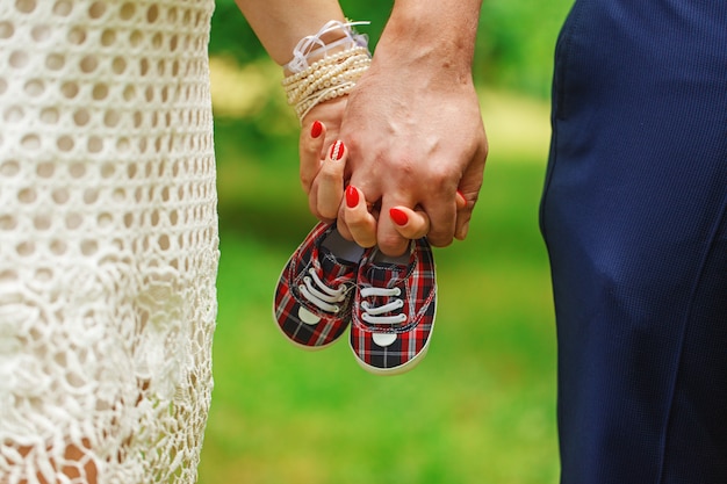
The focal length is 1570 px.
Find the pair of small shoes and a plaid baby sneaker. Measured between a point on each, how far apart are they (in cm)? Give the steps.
Pair of small shoes: at (359, 300), depth ≈ 102.1 cm
Plaid baby sneaker: at (394, 309), depth ≈ 101.0 cm
Gap in the image plane ≈ 2.3 cm
Depth gap = 102.1 − 101.0 = 1.1 cm
Total distance = √(gap in the image plane² + depth gap²) = √(2.3² + 1.1²) = 2.5 cm
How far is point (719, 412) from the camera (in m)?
1.083
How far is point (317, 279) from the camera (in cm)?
104.6
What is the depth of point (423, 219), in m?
0.970
